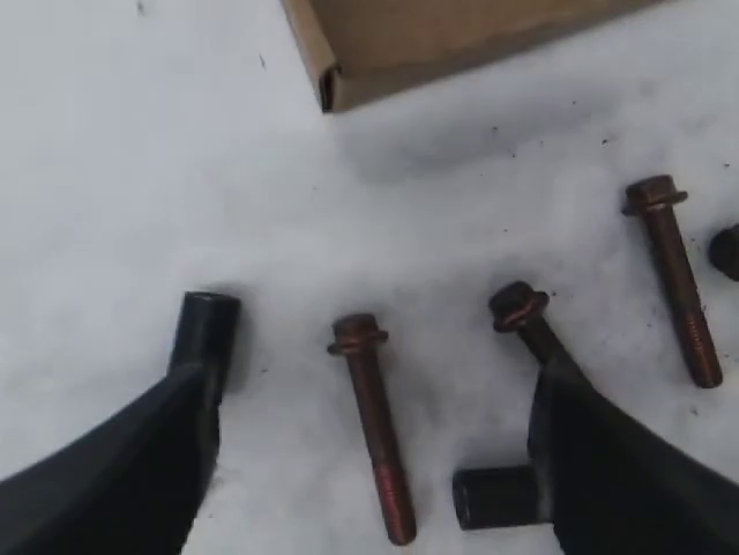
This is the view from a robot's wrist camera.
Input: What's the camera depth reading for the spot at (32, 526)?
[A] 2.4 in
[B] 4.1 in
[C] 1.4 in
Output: [A]
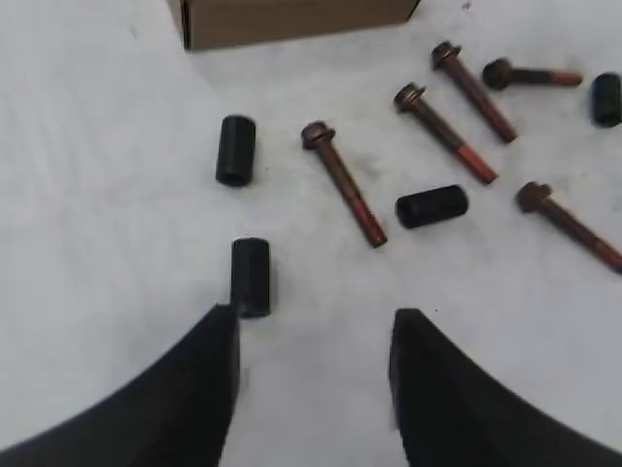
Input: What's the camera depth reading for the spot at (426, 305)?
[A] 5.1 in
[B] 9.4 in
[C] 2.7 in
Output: [B]
